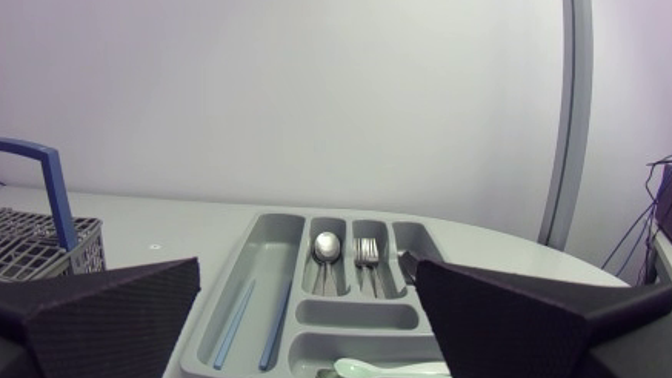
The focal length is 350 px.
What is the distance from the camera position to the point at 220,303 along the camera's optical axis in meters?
0.343

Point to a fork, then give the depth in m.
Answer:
(369, 251), 0.554 m

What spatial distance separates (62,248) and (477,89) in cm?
86.1

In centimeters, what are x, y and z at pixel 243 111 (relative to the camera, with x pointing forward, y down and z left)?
(75.1, -17.4, 20.5)

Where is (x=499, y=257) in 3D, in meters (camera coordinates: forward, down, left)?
(0.586, 0.126, -0.300)

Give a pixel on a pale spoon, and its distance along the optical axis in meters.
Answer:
[395,371], 0.300 meters

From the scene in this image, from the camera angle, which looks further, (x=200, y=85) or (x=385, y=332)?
(x=200, y=85)

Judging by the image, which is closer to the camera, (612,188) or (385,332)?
(385,332)

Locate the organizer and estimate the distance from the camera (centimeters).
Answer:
[237,265], 41.7 centimeters

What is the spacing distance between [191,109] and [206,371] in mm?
633

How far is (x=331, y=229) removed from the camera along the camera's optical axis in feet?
1.887

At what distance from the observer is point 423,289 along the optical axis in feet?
0.324

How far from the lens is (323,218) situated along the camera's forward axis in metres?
0.573

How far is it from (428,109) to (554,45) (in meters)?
0.446

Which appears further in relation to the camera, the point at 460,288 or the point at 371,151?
the point at 371,151

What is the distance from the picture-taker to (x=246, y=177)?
78.9 cm

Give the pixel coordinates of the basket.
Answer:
(3, 240)

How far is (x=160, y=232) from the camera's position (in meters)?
0.583

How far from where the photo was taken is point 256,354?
318 mm

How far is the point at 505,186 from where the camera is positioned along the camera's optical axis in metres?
0.862

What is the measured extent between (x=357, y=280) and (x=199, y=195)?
1.594 feet
